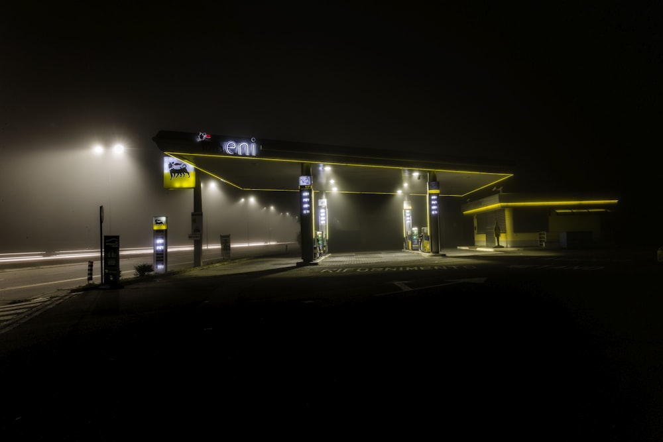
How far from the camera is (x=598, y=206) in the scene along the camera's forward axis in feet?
121

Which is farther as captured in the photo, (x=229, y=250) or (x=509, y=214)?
(x=509, y=214)

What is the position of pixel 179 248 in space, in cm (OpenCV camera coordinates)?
(-3231, 577, 7869)

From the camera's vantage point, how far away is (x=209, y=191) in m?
37.2

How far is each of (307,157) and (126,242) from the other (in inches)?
1874

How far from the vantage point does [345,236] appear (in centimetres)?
4534

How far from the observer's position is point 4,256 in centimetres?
4228

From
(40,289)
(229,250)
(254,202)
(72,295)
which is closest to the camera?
(72,295)

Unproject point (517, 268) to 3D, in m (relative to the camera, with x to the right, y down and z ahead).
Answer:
(8.25, 2.12, 16.44)

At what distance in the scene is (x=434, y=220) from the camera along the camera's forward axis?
27.8m

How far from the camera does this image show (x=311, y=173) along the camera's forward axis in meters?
27.6

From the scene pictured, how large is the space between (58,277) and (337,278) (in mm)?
16964

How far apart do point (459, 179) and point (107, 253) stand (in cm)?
2597

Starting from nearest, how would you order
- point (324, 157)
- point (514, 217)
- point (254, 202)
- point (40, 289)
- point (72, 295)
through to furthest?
point (72, 295)
point (40, 289)
point (324, 157)
point (514, 217)
point (254, 202)

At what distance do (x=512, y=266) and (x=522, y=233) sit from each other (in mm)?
20894

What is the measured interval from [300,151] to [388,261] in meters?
9.14

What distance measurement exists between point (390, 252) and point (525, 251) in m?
11.9

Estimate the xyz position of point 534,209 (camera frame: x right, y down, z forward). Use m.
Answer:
(20.02, -1.11, 36.50)

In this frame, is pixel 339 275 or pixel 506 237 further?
pixel 506 237

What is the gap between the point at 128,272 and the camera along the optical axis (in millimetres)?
23828

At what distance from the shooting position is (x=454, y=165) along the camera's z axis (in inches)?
1019

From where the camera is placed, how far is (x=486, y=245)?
4047 cm
